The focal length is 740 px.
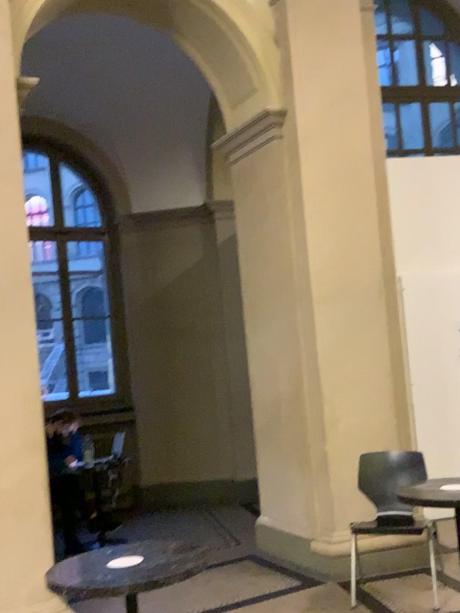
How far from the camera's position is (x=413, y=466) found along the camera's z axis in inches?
177

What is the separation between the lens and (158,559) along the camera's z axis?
9.34 ft

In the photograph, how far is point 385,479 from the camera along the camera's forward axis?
176 inches

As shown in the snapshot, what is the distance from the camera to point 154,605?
4399 mm

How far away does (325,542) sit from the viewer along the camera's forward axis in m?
4.71

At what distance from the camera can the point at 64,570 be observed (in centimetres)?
284

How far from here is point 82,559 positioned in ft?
9.52
